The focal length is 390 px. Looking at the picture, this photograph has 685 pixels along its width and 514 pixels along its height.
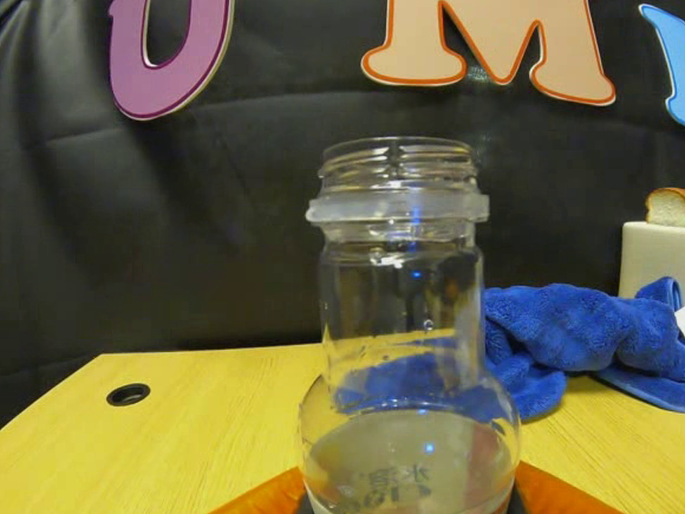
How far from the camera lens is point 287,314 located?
43.5 cm

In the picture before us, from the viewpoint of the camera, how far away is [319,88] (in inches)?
14.76

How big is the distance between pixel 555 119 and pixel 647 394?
0.361 meters

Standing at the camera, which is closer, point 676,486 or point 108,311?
point 676,486

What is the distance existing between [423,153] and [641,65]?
57.5 centimetres

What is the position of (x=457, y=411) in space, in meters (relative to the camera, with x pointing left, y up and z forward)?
(-0.025, -0.039, 0.074)

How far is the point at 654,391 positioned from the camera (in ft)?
0.676

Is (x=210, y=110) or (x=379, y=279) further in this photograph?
(x=210, y=110)

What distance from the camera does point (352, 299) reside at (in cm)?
7.7

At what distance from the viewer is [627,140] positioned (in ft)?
1.251

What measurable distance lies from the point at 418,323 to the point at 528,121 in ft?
1.363

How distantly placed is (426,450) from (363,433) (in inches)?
0.58

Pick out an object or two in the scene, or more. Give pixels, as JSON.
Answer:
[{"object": "clear uncapped water bottle", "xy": [406, 421]}]

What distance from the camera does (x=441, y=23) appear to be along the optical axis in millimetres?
352

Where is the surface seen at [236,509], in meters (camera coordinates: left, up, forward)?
(0.037, -0.084, 0.087)

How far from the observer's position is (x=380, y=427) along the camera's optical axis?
0.074 m

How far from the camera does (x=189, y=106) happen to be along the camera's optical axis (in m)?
0.380

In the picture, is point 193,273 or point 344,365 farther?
point 193,273
